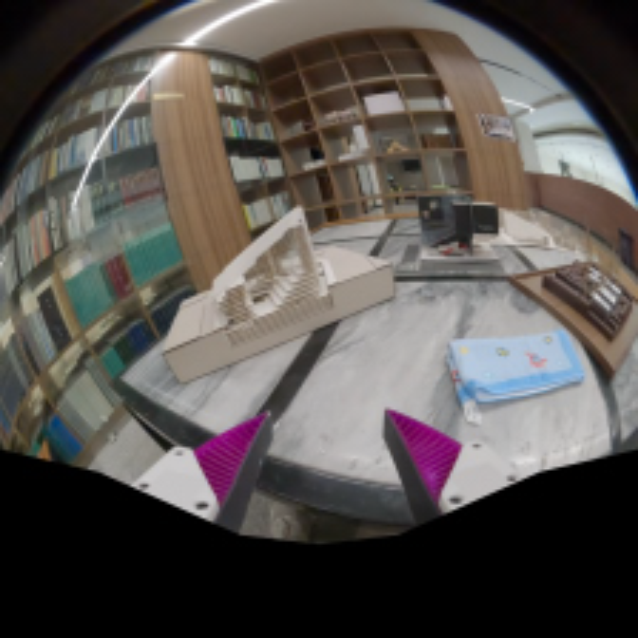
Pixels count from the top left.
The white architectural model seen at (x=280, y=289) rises 8.7 in from the table.
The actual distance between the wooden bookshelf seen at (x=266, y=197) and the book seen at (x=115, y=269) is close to 67.9 in.
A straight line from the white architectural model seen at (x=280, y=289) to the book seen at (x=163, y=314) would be 49.1 in long.
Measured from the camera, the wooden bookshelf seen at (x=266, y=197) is 91.9 in away.
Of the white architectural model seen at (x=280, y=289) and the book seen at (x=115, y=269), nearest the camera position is the white architectural model.
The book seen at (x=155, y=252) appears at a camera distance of 51.6 in.
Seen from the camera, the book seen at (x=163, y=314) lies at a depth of 54.3 in.
